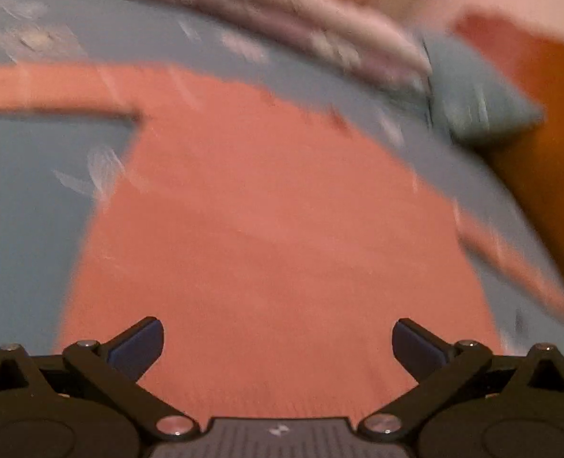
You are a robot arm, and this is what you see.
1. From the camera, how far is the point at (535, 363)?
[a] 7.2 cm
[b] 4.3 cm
a
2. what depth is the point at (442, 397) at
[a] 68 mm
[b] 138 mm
a
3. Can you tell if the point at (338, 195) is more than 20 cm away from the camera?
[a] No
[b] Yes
b
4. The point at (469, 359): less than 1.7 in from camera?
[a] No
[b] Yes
a
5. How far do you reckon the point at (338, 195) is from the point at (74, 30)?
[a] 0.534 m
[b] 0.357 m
a
